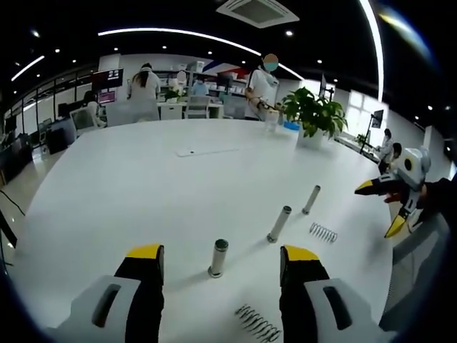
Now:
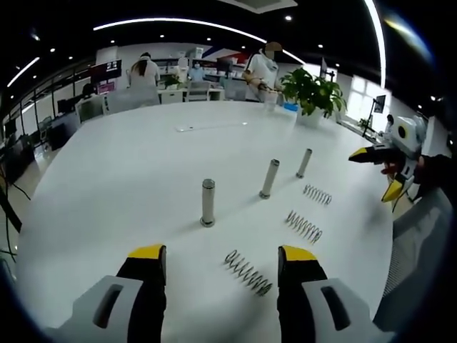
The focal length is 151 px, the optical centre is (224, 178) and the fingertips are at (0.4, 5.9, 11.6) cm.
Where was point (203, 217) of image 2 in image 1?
[211, 268]
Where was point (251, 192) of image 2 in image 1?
[258, 234]
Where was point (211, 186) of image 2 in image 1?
[224, 249]
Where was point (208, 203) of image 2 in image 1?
[219, 260]
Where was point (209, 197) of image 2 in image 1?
[221, 257]
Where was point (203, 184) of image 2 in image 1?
[216, 246]
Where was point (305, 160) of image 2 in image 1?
[313, 197]
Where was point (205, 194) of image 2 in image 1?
[216, 254]
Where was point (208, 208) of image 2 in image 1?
[218, 263]
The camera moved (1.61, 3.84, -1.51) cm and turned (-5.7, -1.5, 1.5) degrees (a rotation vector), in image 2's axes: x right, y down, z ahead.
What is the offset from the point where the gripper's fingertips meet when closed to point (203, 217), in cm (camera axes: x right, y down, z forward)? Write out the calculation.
In image 1: (211, 268)
Lens distortion: too large to triangulate
Estimated depth ≈ 16.1 cm
Right of the camera ≈ -2.3 cm
Down from the camera ≈ 4.3 cm
Offset = (right, down, depth) - fingertips = (-2.3, 4.3, 16.1) - (0.4, 5.9, 11.6) = (-2.7, -1.6, 4.5) cm
Between the fingers? no
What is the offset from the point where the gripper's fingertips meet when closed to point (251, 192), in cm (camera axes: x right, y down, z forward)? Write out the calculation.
In image 1: (258, 234)
Lens distortion: too large to triangulate
Estimated depth ≈ 22.1 cm
Right of the camera ≈ 4.1 cm
Down from the camera ≈ 2.2 cm
Offset = (right, down, depth) - fingertips = (4.1, 2.2, 22.1) - (0.4, 5.9, 11.6) = (3.7, -3.7, 10.5) cm
Between the fingers? no
